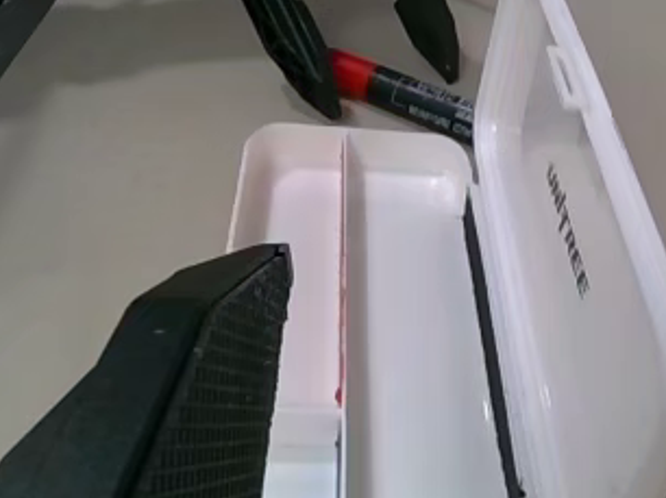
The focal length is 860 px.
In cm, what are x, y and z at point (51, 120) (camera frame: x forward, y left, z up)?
(38.3, 11.8, 5.5)

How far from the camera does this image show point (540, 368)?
0.24 meters

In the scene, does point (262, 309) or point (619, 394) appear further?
point (619, 394)

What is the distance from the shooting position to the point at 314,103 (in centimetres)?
38.6

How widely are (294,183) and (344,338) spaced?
0.10m

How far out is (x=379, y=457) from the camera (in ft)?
0.86

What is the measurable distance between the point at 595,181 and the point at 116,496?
0.16 m

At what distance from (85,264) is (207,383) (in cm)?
25.9

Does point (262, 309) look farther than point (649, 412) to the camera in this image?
No

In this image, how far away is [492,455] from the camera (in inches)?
10.29

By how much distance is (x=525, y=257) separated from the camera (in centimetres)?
27.1

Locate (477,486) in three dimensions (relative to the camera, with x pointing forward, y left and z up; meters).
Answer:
(0.253, -0.043, -0.070)

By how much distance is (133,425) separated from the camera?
66mm

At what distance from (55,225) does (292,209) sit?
8.7 centimetres

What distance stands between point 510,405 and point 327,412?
0.181ft

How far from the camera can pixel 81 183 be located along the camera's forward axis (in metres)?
0.35

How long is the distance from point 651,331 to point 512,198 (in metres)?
0.14

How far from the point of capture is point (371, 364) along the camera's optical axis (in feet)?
0.95

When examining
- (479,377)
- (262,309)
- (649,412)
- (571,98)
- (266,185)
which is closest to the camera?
(262,309)

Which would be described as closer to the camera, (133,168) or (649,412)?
(649,412)

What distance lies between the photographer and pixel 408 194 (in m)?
0.36

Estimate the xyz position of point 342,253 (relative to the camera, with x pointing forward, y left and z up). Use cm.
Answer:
(31.4, -0.4, -0.1)

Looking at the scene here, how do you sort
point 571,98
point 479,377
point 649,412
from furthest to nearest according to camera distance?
point 479,377 → point 571,98 → point 649,412
